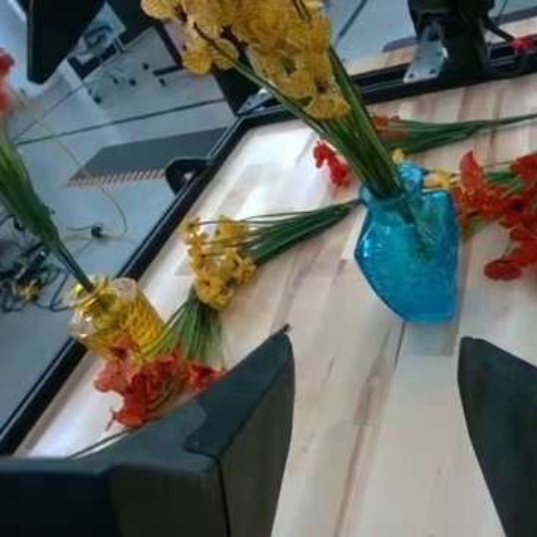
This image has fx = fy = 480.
Query: Is the amber vase at column 115, row 319 too wide to fit in a gripper that opens to 10 cm? Answer yes or no.
Result: No.
Query: Say right or left: which way should the amber vase at column 115, row 319 move to be centred horizontally in this photo?
Result: right
Query: Horizontally, relative to the blue vase at column 407, row 245, is the amber vase at column 115, row 319 left or right in the picture?
Result: left
